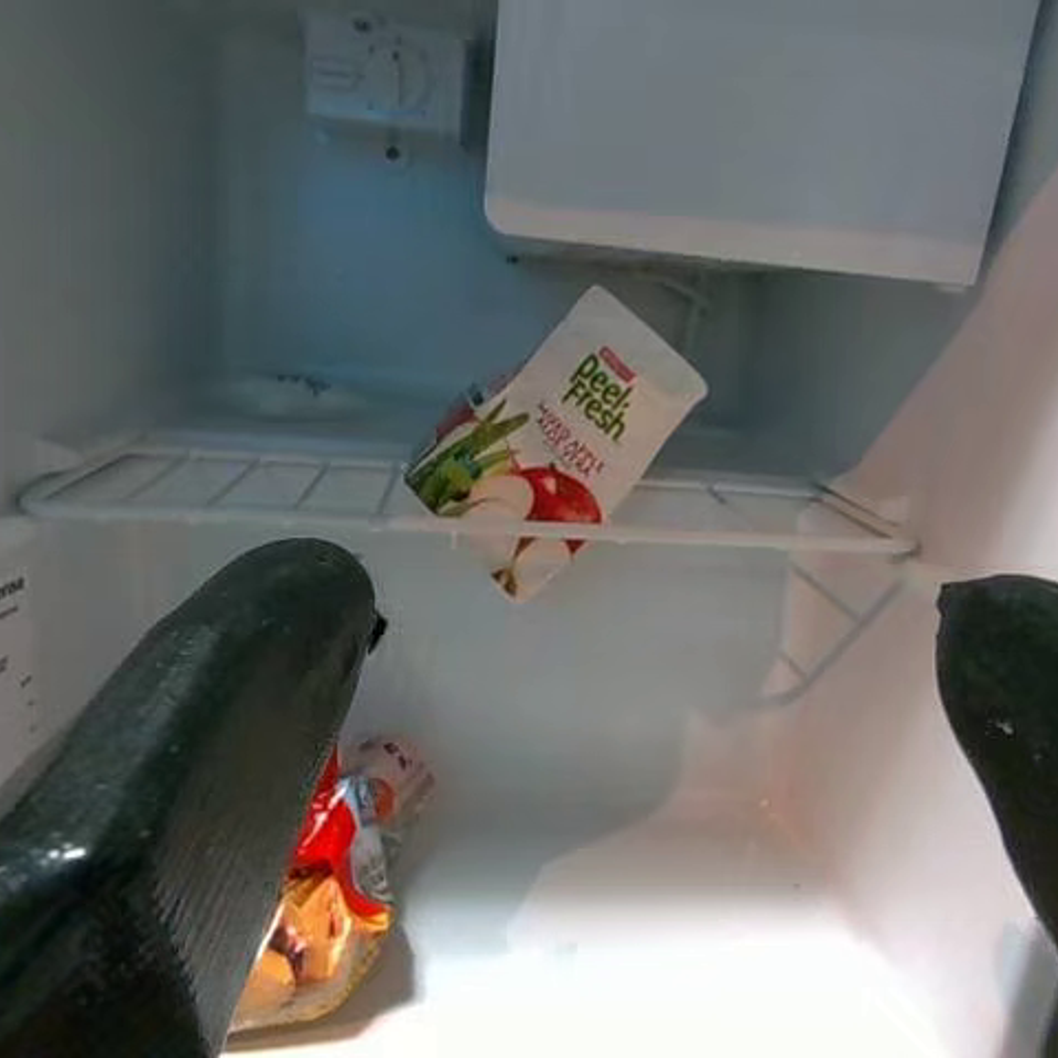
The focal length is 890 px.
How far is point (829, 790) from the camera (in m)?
0.425
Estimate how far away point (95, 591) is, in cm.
36.3
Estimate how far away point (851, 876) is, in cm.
39.9
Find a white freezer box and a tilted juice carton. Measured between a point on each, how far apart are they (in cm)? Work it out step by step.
White freezer box: pixel (757, 122), depth ≈ 29.2 cm
Tilted juice carton: pixel (560, 437), depth ≈ 34.9 cm
Gap across the image ≈ 11.9 cm
Depth gap = 34.9 − 29.2 = 5.7 cm
Straight-line distance = √(gap across the image² + depth gap²) = √(11.9² + 5.7²) = 13.2 cm
